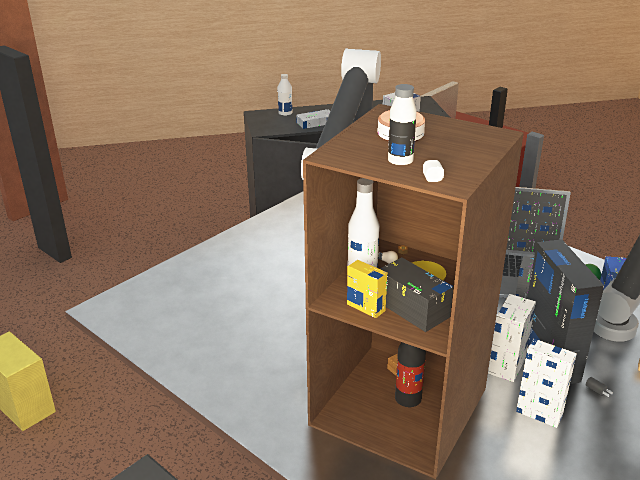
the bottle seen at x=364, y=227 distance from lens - 1.4 m
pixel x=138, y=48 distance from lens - 4.8 m
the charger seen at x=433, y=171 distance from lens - 1.2 m
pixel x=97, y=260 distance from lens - 3.9 m
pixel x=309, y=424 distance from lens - 1.6 m
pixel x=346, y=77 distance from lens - 1.9 m
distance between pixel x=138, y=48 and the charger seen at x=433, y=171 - 4.0 m
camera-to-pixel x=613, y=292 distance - 1.8 m
